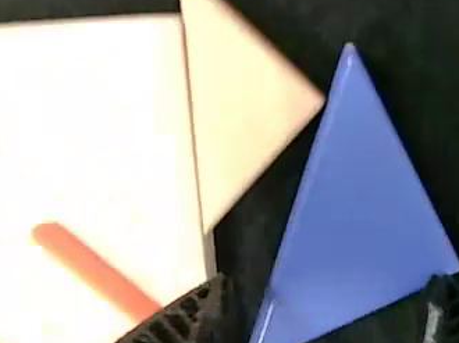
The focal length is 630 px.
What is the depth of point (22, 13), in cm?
12.3
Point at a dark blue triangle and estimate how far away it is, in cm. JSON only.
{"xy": [365, 240], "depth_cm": 12.4}
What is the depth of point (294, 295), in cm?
12.9
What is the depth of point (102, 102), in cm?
12.2
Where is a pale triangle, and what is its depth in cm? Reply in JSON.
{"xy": [253, 102], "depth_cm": 11.8}
